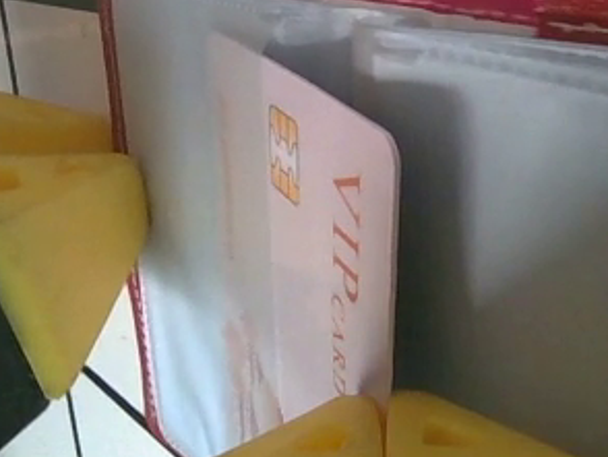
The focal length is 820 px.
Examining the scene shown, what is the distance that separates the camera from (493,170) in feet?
0.282

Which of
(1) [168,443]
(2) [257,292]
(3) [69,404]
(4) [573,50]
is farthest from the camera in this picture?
(3) [69,404]

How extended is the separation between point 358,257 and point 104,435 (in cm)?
15.7

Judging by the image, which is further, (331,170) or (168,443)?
(168,443)

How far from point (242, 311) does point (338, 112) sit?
0.049m

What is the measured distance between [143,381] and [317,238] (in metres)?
0.100

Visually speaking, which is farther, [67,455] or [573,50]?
[67,455]

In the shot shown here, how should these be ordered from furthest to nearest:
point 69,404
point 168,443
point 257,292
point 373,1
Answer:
1. point 69,404
2. point 168,443
3. point 257,292
4. point 373,1

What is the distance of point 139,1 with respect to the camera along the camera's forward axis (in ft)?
0.456

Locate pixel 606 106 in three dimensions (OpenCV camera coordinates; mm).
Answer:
(28, -11, 73)

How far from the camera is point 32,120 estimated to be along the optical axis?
0.156 meters

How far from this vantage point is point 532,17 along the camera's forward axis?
79 mm

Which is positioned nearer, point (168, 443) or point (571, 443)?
point (571, 443)

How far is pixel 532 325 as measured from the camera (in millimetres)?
88

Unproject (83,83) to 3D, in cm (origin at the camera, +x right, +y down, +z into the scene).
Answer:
(-4.7, -3.1, 17.7)

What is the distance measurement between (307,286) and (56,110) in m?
0.080

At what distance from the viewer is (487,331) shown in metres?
0.094

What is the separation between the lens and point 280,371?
123 mm

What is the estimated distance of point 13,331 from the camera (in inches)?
5.02

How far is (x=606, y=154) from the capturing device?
7.4 centimetres

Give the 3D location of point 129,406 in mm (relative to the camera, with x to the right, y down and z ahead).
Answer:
(-42, 43, 209)

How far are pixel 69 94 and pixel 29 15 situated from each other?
2.3cm
